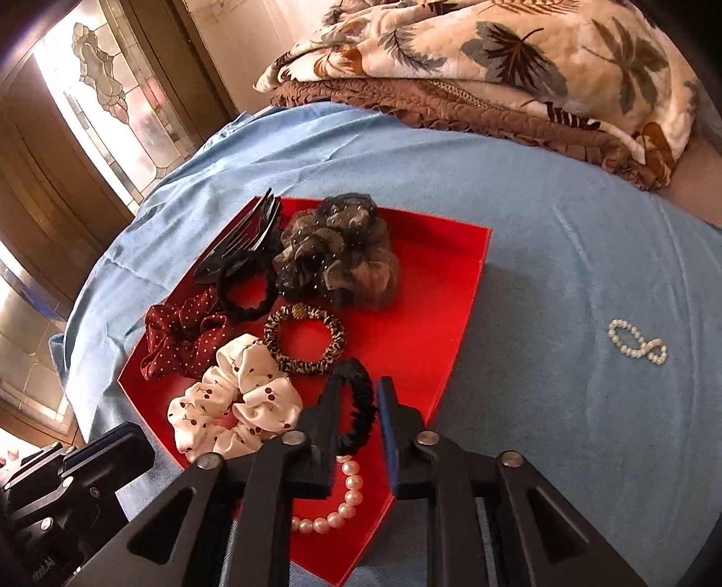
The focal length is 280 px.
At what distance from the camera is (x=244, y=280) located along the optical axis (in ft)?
0.756

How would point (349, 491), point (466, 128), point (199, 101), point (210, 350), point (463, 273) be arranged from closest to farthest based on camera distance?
point (349, 491) → point (210, 350) → point (463, 273) → point (466, 128) → point (199, 101)

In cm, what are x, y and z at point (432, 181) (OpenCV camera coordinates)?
(8.3, -14.2, 27.0)

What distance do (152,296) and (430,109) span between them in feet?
1.573

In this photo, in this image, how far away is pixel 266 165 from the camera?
37.1 centimetres

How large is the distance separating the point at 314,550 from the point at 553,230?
312mm

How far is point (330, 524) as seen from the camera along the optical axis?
120 mm

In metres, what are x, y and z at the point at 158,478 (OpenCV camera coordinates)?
(-0.160, 0.134, 0.151)

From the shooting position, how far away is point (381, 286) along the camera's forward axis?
0.610 ft

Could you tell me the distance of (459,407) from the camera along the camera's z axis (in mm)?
153

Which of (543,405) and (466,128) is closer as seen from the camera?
(543,405)

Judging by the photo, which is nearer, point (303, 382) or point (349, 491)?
point (349, 491)

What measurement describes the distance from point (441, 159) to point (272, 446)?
0.341 metres

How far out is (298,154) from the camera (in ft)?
1.229

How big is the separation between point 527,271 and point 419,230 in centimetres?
9.3

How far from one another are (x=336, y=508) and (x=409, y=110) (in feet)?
1.664

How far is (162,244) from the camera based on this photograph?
1.128 ft

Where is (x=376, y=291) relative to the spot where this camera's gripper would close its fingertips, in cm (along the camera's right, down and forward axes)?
(1.3, -5.1, 5.6)

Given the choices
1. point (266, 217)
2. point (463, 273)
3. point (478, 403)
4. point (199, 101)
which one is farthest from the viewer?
point (199, 101)

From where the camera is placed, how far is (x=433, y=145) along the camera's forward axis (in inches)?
12.28

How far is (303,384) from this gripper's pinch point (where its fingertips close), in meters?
0.060

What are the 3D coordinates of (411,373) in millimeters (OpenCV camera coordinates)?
(35, 38, 167)

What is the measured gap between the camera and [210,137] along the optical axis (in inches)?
32.63

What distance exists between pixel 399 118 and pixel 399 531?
503 millimetres

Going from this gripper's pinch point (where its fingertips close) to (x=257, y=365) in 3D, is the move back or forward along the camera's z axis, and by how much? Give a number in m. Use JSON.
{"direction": "forward", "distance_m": 0.026}

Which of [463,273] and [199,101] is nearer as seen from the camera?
[463,273]

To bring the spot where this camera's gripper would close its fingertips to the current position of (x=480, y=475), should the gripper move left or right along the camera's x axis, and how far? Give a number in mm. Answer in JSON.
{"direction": "right", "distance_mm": 35}
